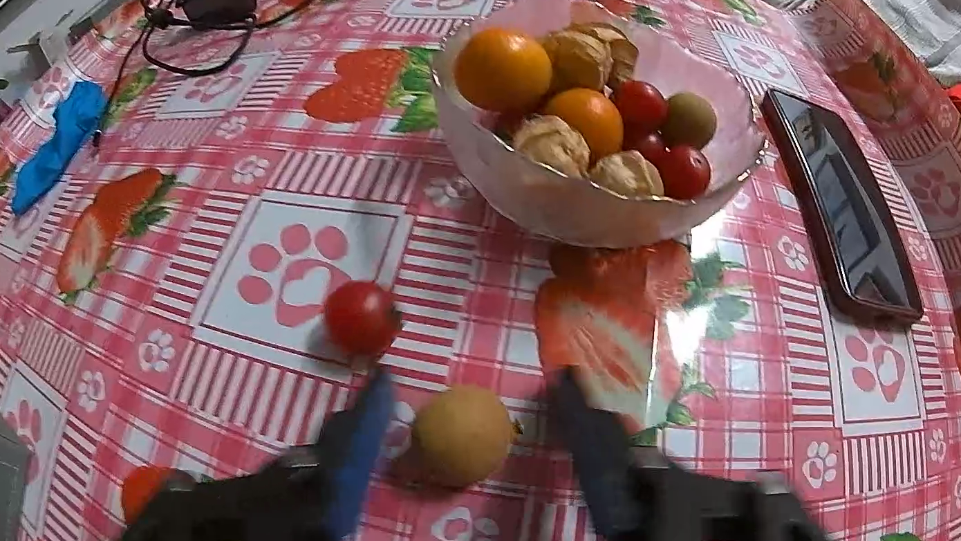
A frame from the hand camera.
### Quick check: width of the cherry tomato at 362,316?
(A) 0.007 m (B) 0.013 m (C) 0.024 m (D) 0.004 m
C

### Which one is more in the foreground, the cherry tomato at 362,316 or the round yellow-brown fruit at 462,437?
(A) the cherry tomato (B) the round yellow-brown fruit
B

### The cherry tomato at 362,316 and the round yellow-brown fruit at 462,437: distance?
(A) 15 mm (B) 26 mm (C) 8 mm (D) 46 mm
D

